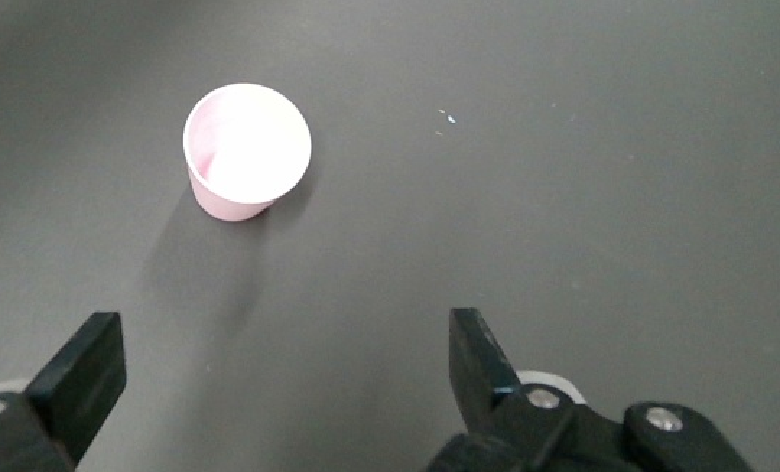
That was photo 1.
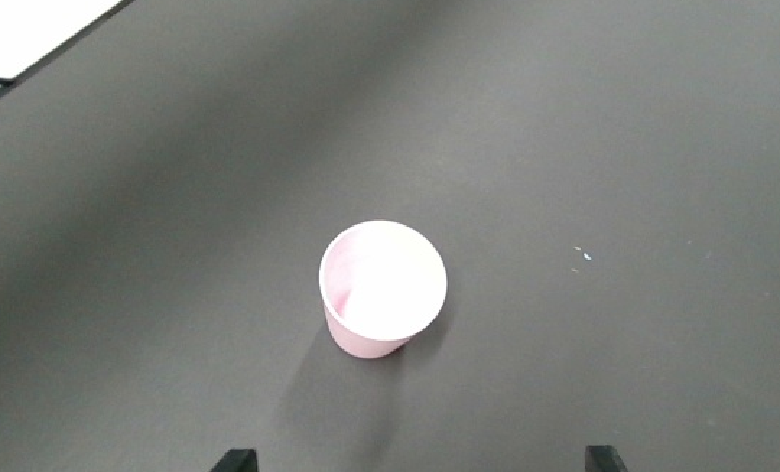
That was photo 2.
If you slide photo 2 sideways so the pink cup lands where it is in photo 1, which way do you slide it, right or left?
left

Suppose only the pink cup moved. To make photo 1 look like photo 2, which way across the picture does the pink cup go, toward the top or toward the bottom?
toward the bottom

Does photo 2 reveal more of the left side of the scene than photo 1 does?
yes

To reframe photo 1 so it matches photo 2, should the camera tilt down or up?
up

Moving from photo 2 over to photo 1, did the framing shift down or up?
down

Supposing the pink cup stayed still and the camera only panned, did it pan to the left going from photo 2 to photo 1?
no

